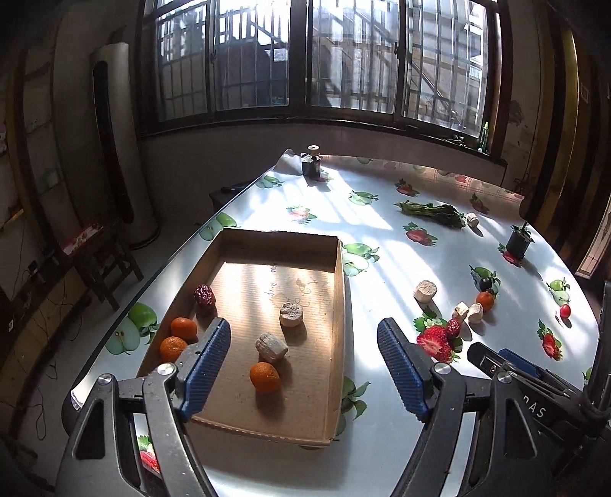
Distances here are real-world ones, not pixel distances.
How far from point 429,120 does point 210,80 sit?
1469 mm

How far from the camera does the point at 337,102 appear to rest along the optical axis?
3.972 feet

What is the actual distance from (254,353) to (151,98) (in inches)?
85.50

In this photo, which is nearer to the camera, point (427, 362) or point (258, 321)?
point (427, 362)

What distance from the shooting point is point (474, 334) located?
26.0 centimetres

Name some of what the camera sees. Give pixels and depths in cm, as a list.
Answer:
- chair (103, 260): 127.6 cm
- shallow cardboard tray (340, 291): 29.6 cm
- red date (205, 295): 28.4 cm

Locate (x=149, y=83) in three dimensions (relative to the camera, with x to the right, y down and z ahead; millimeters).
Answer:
(-1279, -1434, 1209)

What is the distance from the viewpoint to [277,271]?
1.173ft

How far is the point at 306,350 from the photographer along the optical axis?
0.839 feet

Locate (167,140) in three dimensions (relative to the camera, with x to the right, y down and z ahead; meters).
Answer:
(-1.050, -0.895, 1.422)

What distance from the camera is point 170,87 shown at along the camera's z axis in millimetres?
1346

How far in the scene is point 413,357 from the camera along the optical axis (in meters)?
0.08

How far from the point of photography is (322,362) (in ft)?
0.80

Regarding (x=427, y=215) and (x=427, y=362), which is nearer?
(x=427, y=362)

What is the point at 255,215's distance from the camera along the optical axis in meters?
0.50

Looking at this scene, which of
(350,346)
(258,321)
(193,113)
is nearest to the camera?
(350,346)

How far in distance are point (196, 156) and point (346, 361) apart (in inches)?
67.35

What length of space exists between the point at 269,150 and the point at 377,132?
66.2 centimetres
